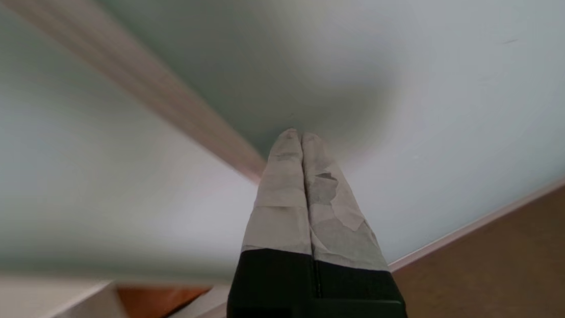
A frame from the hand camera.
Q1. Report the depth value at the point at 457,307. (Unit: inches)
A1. 28.6

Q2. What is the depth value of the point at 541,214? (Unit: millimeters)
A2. 740

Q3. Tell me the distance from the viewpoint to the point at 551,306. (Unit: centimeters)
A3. 68.4

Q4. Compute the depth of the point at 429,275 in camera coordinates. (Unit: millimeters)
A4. 762

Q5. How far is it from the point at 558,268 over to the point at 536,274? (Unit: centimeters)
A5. 4.2

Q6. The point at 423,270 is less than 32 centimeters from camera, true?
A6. No.

